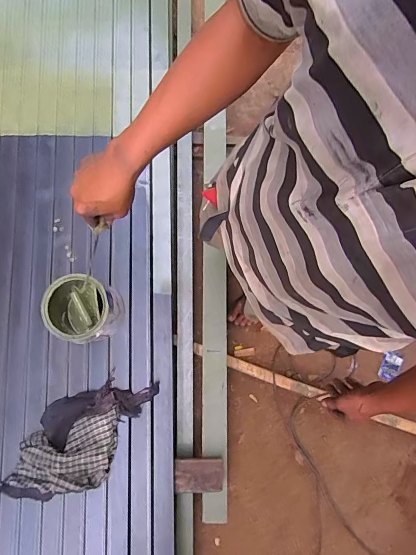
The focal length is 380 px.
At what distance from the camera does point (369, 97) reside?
22.0 centimetres

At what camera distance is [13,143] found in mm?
1208

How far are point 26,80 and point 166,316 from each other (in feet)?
3.056

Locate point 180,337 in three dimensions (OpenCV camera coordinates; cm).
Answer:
(-8.9, 19.8, 124.0)

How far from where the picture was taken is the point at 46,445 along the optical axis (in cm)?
102.2

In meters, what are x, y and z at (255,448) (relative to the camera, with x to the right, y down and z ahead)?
(0.169, 0.610, 1.354)

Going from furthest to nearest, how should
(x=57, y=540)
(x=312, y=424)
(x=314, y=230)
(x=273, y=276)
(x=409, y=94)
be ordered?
(x=312, y=424)
(x=57, y=540)
(x=273, y=276)
(x=314, y=230)
(x=409, y=94)

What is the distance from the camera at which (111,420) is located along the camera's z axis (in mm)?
1059

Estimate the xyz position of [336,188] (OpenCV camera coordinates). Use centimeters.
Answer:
(9.7, -6.7, 28.5)

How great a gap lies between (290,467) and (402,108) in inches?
54.31

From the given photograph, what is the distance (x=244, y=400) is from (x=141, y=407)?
438mm

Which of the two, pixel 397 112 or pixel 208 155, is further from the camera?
pixel 208 155

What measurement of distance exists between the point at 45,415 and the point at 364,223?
42.81 inches

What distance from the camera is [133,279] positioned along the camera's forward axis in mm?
1154

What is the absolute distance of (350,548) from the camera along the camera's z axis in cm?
137.1

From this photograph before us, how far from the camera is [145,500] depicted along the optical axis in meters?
1.113

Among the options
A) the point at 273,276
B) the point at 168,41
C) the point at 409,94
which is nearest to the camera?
the point at 409,94

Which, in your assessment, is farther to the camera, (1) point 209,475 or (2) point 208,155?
(2) point 208,155

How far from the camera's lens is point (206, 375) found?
119.8 centimetres

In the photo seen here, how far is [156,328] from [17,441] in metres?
0.500

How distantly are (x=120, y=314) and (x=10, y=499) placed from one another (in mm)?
575

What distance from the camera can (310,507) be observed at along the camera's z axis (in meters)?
1.296

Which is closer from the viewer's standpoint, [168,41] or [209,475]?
[209,475]
